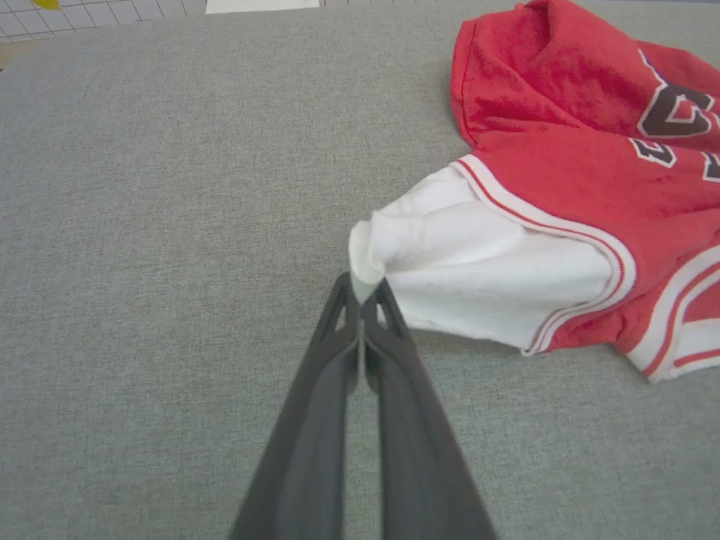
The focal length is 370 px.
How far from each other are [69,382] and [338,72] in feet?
0.842

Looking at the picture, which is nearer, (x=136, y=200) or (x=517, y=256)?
(x=517, y=256)

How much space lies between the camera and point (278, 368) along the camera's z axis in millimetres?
179

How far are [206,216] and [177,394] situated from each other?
0.324ft

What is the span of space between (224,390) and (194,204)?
0.361 feet

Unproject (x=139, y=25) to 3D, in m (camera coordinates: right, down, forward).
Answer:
(-0.200, -0.223, 0.310)

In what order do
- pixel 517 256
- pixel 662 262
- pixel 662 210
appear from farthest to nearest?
pixel 662 210, pixel 662 262, pixel 517 256

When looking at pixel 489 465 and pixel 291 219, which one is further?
pixel 291 219

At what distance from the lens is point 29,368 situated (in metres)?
0.178

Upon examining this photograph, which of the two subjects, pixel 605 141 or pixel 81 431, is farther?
pixel 605 141

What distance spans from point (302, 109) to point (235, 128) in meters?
0.047

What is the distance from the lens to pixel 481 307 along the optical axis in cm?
15.2

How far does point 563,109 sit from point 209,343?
0.248 meters

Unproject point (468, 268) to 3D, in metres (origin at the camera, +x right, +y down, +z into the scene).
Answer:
(0.042, -0.001, 0.144)

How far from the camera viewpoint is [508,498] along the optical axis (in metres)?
0.165

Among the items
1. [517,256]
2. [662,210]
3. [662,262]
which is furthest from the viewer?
[662,210]

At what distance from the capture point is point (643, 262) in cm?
16.6

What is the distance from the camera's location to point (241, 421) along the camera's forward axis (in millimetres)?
171

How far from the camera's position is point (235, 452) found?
166 millimetres

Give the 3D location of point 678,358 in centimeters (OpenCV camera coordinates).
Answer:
(15.8, 4.4, 18.3)

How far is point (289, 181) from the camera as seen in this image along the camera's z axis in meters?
0.220

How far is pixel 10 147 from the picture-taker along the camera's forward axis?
24.3 cm

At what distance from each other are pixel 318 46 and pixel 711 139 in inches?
10.87
